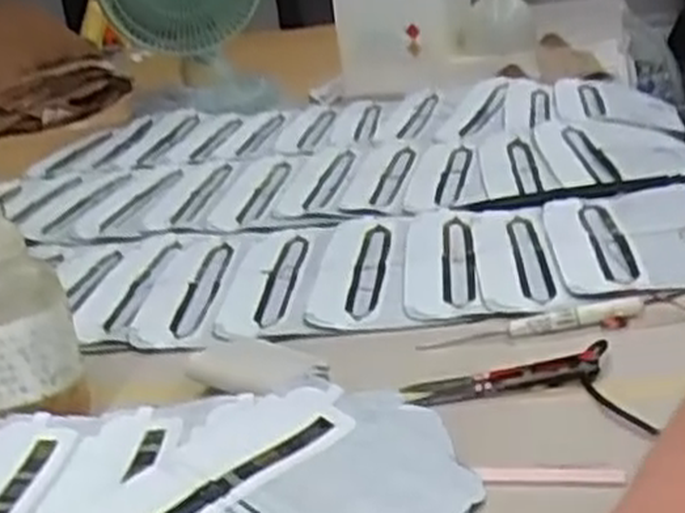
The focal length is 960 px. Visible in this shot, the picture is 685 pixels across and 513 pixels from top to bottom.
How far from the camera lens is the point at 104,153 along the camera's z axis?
103.7 centimetres

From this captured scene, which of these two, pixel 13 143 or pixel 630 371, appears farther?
pixel 13 143

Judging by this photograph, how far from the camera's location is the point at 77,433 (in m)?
0.49

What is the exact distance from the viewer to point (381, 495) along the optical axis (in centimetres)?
41.7

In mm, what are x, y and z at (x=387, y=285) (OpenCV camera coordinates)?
(29, 20, 639)

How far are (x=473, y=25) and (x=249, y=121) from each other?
27.4 cm

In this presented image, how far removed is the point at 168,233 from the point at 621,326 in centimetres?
38.3

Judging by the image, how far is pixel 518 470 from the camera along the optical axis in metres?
0.44

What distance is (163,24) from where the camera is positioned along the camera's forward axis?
112.9cm

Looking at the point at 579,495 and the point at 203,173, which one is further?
the point at 203,173

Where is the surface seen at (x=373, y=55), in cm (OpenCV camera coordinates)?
(3.5, -22.3, 107.0)

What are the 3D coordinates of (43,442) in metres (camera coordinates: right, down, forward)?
(-0.150, 0.094, 0.486)

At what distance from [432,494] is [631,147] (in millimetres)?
508

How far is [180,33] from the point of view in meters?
1.14

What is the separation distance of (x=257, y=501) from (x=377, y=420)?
81 millimetres

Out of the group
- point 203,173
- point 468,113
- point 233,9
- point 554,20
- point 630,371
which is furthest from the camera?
point 554,20

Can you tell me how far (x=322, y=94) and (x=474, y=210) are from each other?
0.42m

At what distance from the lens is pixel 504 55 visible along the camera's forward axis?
111.8 cm

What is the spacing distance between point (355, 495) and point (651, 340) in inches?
8.21

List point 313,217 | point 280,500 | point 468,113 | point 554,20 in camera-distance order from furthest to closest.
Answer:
point 554,20
point 468,113
point 313,217
point 280,500

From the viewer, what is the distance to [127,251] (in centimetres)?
75.9

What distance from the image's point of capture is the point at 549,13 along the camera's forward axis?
157.9 centimetres
